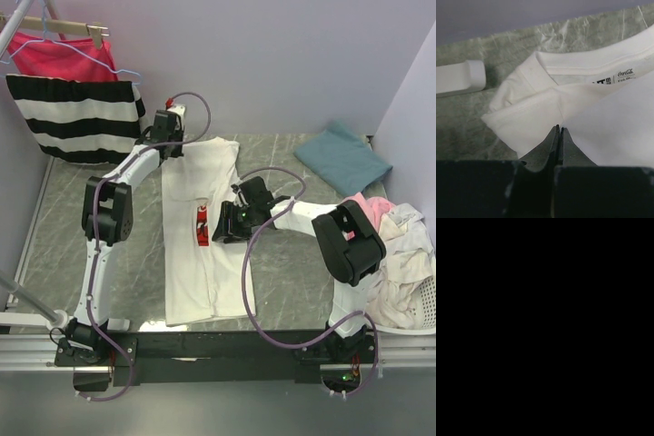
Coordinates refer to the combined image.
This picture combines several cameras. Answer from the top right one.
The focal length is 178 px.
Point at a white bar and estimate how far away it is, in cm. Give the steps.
Position in the image: (451, 78)
Opposite edges: (451, 65), (456, 94)
Size in the image = sqrt((456 - 451)^2 + (94 - 65)^2) = 29 px
True size ≈ 3.1 cm
Distance = focal length * true size / size in the image = 178 * 3.1 / 29 = 19.0 cm
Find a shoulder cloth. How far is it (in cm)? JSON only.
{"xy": [529, 118], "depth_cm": 18.4}
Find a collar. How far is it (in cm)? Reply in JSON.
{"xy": [605, 59], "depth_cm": 20.6}
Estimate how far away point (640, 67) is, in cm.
20.5
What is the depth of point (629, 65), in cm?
20.5
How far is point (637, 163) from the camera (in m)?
0.18
